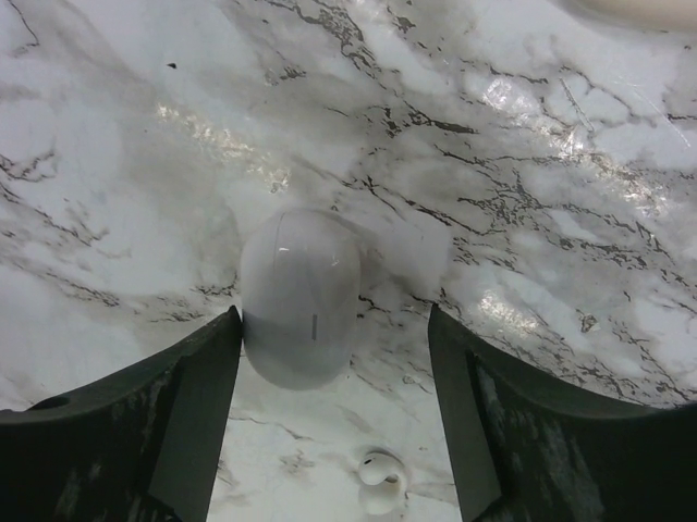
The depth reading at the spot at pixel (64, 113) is 5.7 in.
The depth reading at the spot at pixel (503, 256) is 5.8 in.
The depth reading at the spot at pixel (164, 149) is 5.7 in.
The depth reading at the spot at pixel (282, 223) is 5.3 in.
